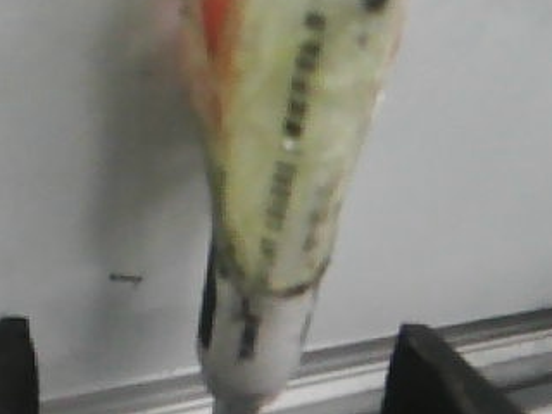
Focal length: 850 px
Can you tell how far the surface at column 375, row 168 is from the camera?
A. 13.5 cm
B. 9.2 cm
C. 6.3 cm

A

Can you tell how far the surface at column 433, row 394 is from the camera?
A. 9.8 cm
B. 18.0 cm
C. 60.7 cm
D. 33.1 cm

A

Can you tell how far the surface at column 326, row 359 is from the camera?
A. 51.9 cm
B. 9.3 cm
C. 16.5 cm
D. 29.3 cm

C

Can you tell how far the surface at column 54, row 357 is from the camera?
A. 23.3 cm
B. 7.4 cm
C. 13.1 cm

C

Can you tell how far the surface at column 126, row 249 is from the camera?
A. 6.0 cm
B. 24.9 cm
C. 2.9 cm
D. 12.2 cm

D

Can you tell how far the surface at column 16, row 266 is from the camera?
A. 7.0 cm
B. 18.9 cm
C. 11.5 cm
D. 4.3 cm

C

